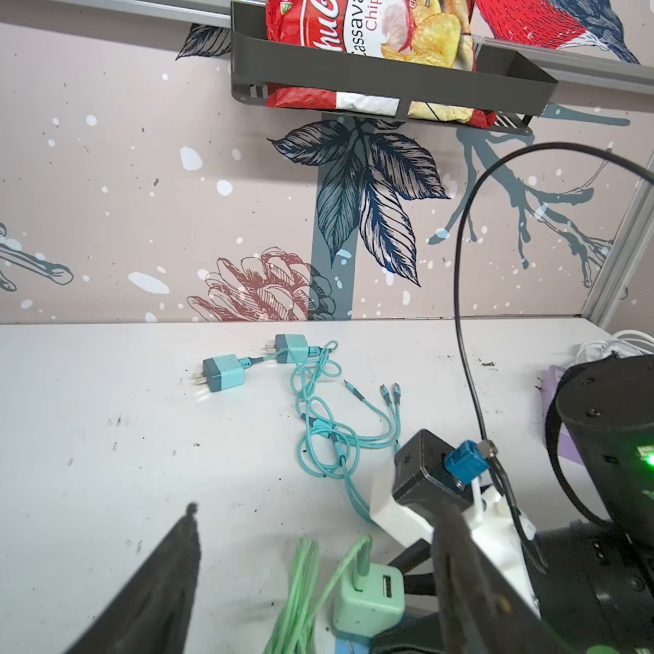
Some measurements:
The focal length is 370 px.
required vertical end effector shift to the teal plastic cube plug at (367, 611), wrist frame = down by 16 cm
sideways offset of the teal plastic cube plug at (367, 611) from fingertips = right by 3 cm
